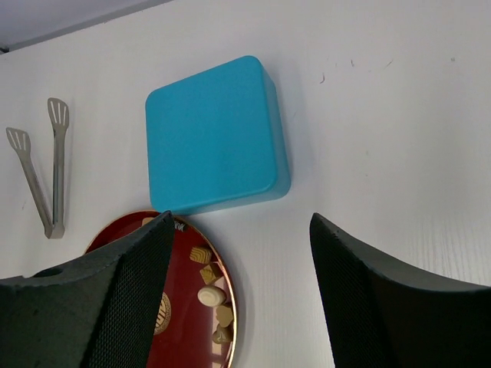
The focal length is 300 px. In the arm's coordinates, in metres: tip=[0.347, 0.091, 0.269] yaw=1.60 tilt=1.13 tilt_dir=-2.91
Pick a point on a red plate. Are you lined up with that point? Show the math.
Red plate: pixel (185, 345)
Going straight down, the gripper lands at: (323, 237)
Offset right in the image ~ -0.199 m
Offset up in the image ~ -0.148 m
Image right, in the arm's axes = (cos(yaw), sin(yaw)) = (cos(1.60), sin(1.60)) = (-0.029, 1.000)
Image up, in the arm's axes = (-sin(yaw), cos(yaw)) = (-1.000, -0.029)
Move = offset right * image right + offset up * image up = -0.199 * (-0.029, 1.000) + (-0.148) * (-1.000, -0.029) = (0.154, -0.195) m
New position = tip + move = (0.347, 0.091) + (0.154, -0.195) = (0.501, -0.104) m
Length of the move = sqrt(0.154**2 + (-0.195)**2) = 0.248 m
Lined up (within 0.02 m)? 0.248 >= 0.02, so no
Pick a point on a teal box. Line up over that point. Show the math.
Teal box: pixel (217, 152)
Going straight down, the gripper lands at: (323, 237)
Offset right in the image ~ -0.115 m
Offset up in the image ~ 0.103 m
Image right, in the arm's axes = (cos(yaw), sin(yaw)) = (cos(1.60), sin(1.60)) = (-0.029, 1.000)
Image up, in the arm's axes = (-sin(yaw), cos(yaw)) = (-1.000, -0.029)
Move = offset right * image right + offset up * image up = -0.115 * (-0.029, 1.000) + 0.103 * (-1.000, -0.029) = (-0.100, -0.118) m
New position = tip + move = (0.347, 0.091) + (-0.100, -0.118) = (0.247, -0.027) m
Length of the move = sqrt((-0.100)**2 + (-0.118)**2) = 0.155 m
Lined up to begin with (within 0.02 m)? 0.155 >= 0.02, so no
